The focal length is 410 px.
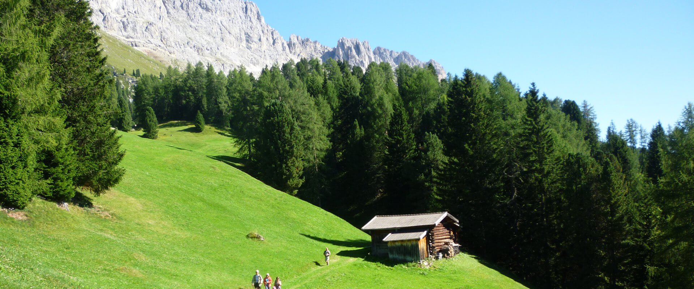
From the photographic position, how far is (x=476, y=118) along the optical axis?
56.2m

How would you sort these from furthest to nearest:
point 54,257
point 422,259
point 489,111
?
point 489,111, point 422,259, point 54,257

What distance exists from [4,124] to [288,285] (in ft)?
68.3

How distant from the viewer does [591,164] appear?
60.4m

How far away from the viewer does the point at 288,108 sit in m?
67.0

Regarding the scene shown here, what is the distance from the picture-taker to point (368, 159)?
2783 inches

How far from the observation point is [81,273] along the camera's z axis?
21.5 metres

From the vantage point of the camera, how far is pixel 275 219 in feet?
149

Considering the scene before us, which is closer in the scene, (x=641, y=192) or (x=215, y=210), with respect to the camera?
(x=215, y=210)

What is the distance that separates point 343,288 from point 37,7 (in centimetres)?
3104

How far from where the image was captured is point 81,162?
30.6m

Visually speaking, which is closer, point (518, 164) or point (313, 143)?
point (518, 164)

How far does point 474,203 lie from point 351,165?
25401 millimetres

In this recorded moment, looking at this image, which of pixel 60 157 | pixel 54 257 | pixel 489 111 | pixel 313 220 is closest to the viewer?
pixel 54 257

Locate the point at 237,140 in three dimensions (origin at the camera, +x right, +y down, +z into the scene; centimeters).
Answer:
(-2099, -73, 7775)

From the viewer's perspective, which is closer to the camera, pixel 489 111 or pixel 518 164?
pixel 518 164

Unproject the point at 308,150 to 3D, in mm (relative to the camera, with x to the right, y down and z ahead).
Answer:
(-6358, 1045, 67125)

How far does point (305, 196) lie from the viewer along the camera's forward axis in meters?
65.0

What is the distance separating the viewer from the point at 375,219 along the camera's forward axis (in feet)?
146

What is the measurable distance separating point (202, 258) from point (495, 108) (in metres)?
50.3

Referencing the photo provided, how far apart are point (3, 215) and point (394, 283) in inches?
1036

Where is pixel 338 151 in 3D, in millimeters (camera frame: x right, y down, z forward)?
(-1649, 1298, 78875)

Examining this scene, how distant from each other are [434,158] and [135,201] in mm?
38515
